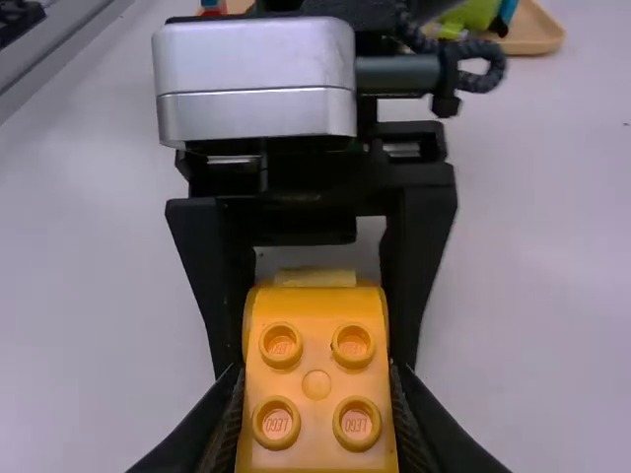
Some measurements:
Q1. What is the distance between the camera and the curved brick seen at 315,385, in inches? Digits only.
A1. 3.3

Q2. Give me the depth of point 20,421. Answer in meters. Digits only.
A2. 0.154

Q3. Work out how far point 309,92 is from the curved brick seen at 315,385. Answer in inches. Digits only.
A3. 2.4

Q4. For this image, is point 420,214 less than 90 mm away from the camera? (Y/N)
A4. N

